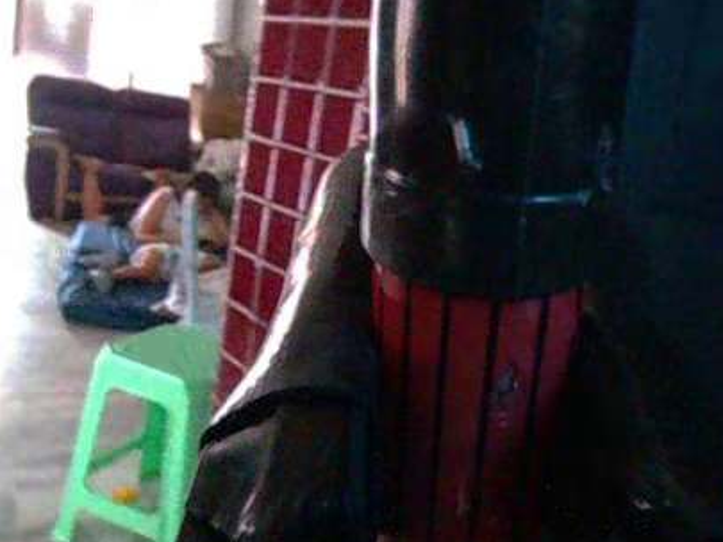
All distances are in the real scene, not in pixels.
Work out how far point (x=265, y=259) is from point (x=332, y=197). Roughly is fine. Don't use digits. Fifty-one centimetres.
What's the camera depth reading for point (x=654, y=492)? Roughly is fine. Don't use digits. Six centimetres.
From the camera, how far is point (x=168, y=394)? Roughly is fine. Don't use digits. One hundred thirty-six centimetres.
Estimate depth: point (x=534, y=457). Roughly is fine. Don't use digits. Seven centimetres.
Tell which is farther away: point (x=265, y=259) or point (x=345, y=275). Point (x=265, y=259).
